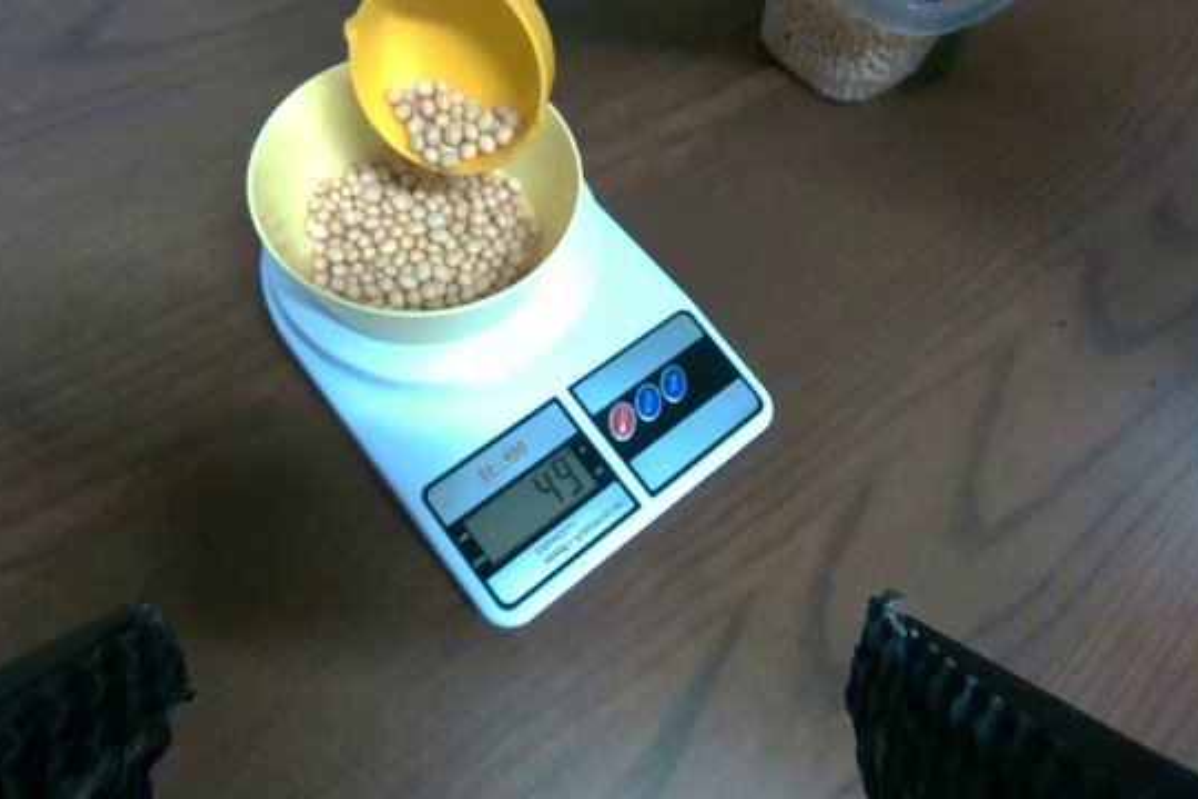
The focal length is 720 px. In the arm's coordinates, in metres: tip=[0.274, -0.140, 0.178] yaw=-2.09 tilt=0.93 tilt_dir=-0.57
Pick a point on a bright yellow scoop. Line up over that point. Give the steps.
Bright yellow scoop: at (453, 78)
Where the gripper would land: (482, 724)
Error right in the picture: about -0.020 m
Error up in the picture: about 0.213 m
Picture right, in the arm's axes = (cos(yaw), sin(yaw)) = (cos(-2.09), sin(-2.09)) = (-0.496, -0.868)
Picture up, in the arm's axes = (-sin(yaw), cos(yaw)) = (0.868, -0.496)
Move = error right * picture right + error up * picture up = -0.020 * (-0.496, -0.868) + 0.213 * (0.868, -0.496) = (0.195, -0.088) m
Target = tip + move = (0.274, -0.140) + (0.195, -0.088) = (0.469, -0.228) m
Length of the move = sqrt(0.195^2 + (-0.088)^2) = 0.214 m
Already lined up (within 0.02 m)? 0.214 >= 0.02, so no
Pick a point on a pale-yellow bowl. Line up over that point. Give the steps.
Pale-yellow bowl: at (418, 223)
Where the gripper would land: (482, 724)
Error right in the picture: about -0.033 m
Error up in the picture: about 0.180 m
Picture right, in the arm's axes = (cos(yaw), sin(yaw)) = (cos(-2.09), sin(-2.09)) = (-0.496, -0.868)
Picture up, in the arm's axes = (-sin(yaw), cos(yaw)) = (0.868, -0.496)
Move = error right * picture right + error up * picture up = -0.033 * (-0.496, -0.868) + 0.180 * (0.868, -0.496) = (0.173, -0.061) m
Target = tip + move = (0.274, -0.140) + (0.173, -0.061) = (0.447, -0.201) m
Length of the move = sqrt(0.173^2 + (-0.061)^2) = 0.183 m
Already lined up (within 0.02 m)? 0.183 >= 0.02, so no
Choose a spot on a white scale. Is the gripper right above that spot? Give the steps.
White scale: at (518, 422)
Where the gripper would land: (482, 724)
Error right in the picture: about 0.010 m
Error up in the picture: about 0.108 m
Picture right, in the arm's axes = (cos(yaw), sin(yaw)) = (cos(-2.09), sin(-2.09)) = (-0.496, -0.868)
Picture up, in the arm's axes = (-sin(yaw), cos(yaw)) = (0.868, -0.496)
Move = error right * picture right + error up * picture up = 0.010 * (-0.496, -0.868) + 0.108 * (0.868, -0.496) = (0.089, -0.062) m
Target = tip + move = (0.274, -0.140) + (0.089, -0.062) = (0.363, -0.202) m
Length of the move = sqrt(0.089^2 + (-0.062)^2) = 0.108 m
Lined up (within 0.02 m)? 0.108 >= 0.02, so no
